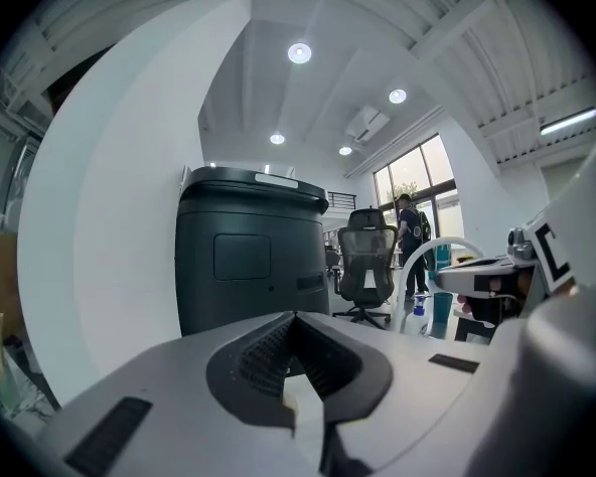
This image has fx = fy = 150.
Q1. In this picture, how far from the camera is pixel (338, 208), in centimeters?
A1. Its depth is about 637.2 cm.

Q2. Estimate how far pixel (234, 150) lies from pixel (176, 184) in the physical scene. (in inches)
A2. Straight line: 241.5 in.

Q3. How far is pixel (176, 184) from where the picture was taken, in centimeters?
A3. 28.4 cm, roughly.

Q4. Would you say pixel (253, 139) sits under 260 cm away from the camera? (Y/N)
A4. N.

